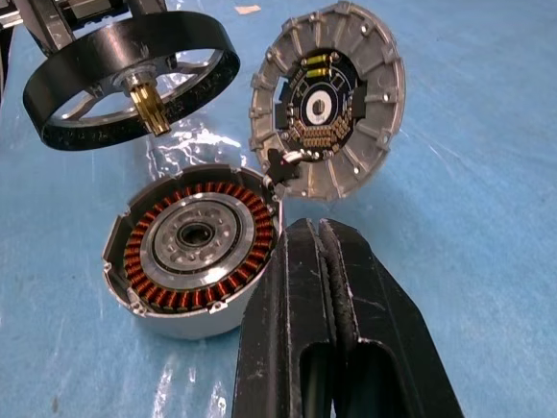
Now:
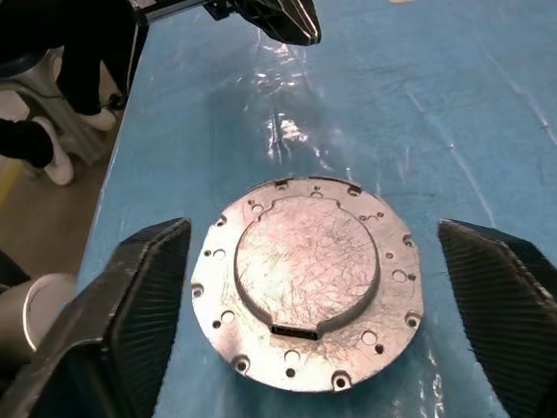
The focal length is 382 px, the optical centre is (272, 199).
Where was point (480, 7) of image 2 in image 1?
[314, 9]
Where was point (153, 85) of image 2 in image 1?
[21, 121]
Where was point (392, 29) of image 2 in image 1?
[243, 37]
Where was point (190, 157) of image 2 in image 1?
[69, 180]
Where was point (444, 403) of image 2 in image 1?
hidden
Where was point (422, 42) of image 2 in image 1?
[269, 44]
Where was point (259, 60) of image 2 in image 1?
hidden
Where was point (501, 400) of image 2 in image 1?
on the gripper
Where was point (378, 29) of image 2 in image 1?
[232, 38]
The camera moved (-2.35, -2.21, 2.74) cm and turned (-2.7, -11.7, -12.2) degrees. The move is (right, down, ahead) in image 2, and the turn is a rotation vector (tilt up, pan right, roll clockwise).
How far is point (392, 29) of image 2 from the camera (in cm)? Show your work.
Match in image 1: (243, 37)
Lens distortion: small
With the camera's turn undone = (243, 37) rotated by (2.7, 11.7, 12.2) degrees = (359, 19)
Disparity in x = 359 − 392 = -33 px
Pixels from centre = 359 − 272 = 87 px
Depth = (focal length × move right − pixels from centre × move ahead) / disparity = (382 × (-2.35) − 87 × 2.74) / (-33) = (-897.7 − 238.38) / (-33) = -1136.08 / (-33) = 34.4 cm
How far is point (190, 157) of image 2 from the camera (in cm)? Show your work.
Match in image 1: (69, 180)
Lens distortion: small
With the camera's turn undone = (69, 180) rotated by (2.7, 11.7, 12.2) degrees = (169, 133)
Disparity in y = 133 − 157 = -24 px
Pixels from centre = 133 − 199 = -66 px
Depth = (focal length × move down − pixels from centre × move ahead) / disparity = (382 × (-2.21) − (-66) × 2.74) / (-24) = (-844.22 − (-180.84)) / (-24) = -663.38 / (-24) = 27.6 cm
